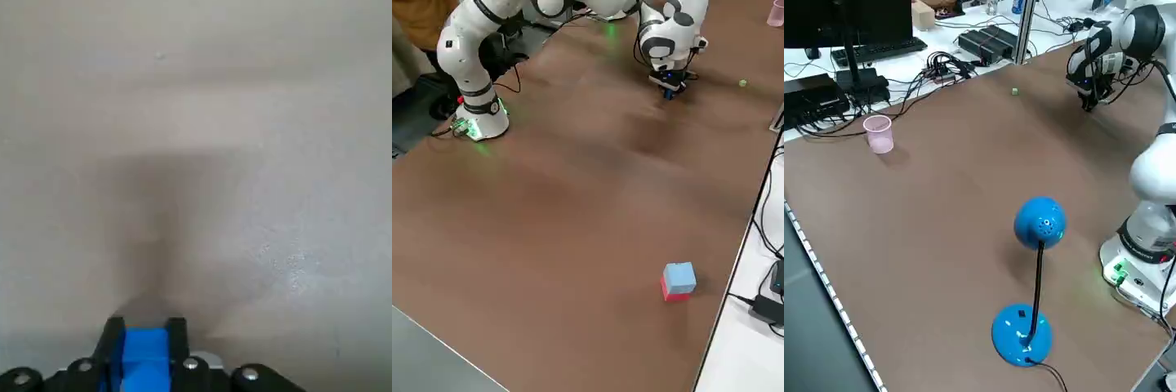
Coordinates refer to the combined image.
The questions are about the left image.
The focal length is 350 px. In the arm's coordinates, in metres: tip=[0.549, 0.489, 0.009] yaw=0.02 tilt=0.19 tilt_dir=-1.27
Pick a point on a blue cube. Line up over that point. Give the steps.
Blue cube: pixel (144, 368)
Going straight down, the gripper lands at: (150, 332)
Offset right in the picture ~ -0.002 m
Offset up in the picture ~ 0.003 m
Picture right, in the arm's axes = (cos(yaw), sin(yaw)) = (cos(0.02), sin(0.02)) = (1.000, 0.020)
Picture up, in the arm's axes = (-sin(yaw), cos(yaw)) = (-0.020, 1.000)
Move = offset right * picture right + offset up * picture up = -0.002 * (1.000, 0.020) + 0.003 * (-0.020, 1.000) = (-0.002, 0.003) m
Goal = tip + move = (0.549, 0.489) + (-0.002, 0.003) = (0.547, 0.492) m
Distance to move = sqrt((-0.002)**2 + 0.003**2) = 0.004 m
Lined up already (within 0.02 m)? 0.004 < 0.02, so yes
